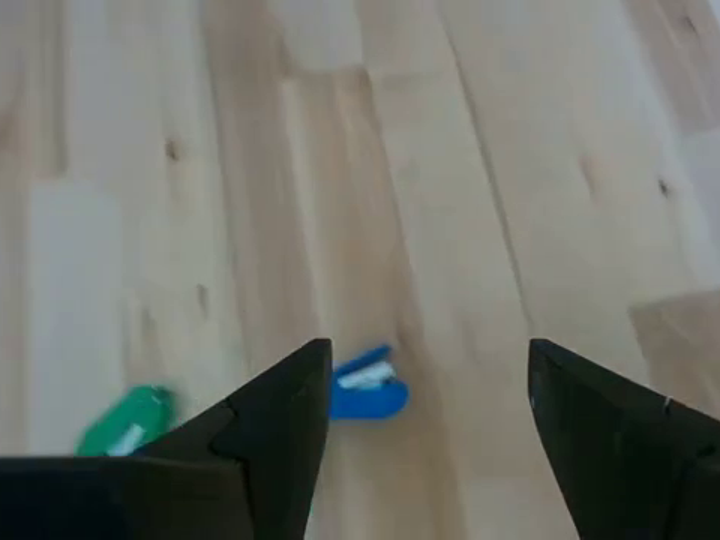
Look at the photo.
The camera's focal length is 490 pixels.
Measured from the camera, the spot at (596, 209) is 21.5 cm away.
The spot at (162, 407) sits 19.9 cm from the camera.
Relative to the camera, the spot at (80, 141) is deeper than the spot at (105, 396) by 3.5 cm.
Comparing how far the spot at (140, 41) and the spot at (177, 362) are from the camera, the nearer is the spot at (177, 362).
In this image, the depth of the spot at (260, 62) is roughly 25.2 cm.
